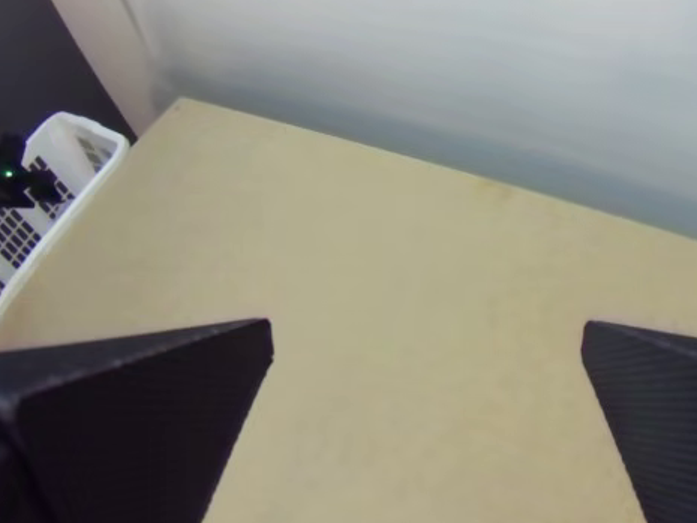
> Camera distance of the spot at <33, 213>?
102.5 centimeters
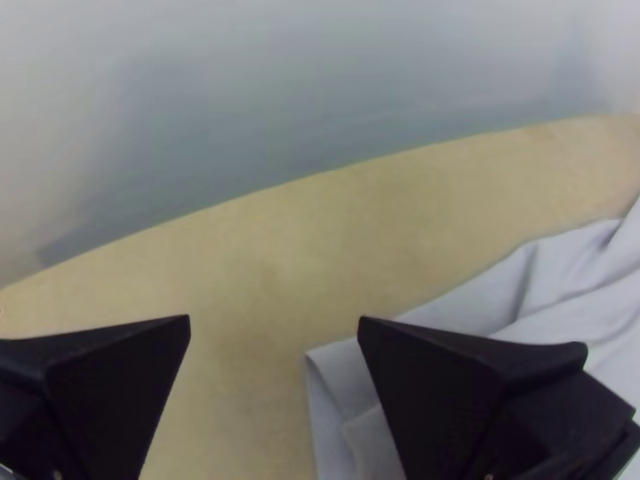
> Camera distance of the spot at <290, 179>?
37.3 centimeters
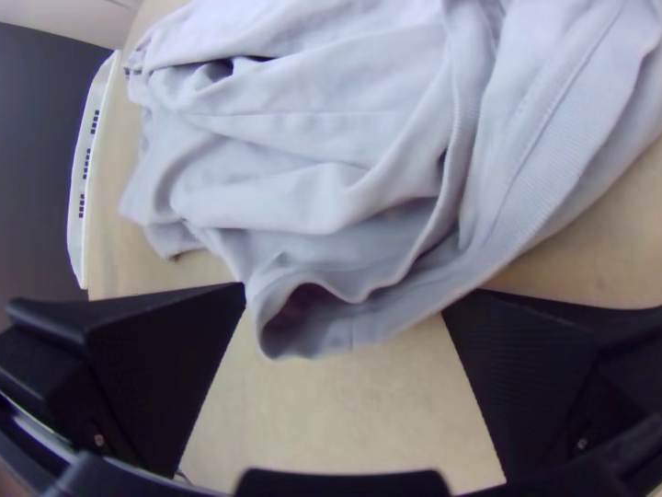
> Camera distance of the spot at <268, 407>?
19.3 centimeters
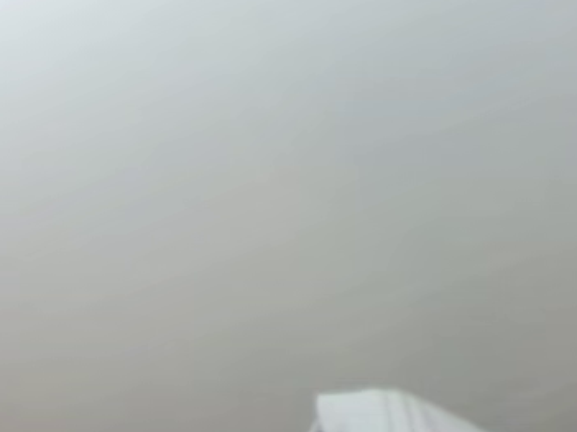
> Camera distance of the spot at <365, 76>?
54.2 centimeters
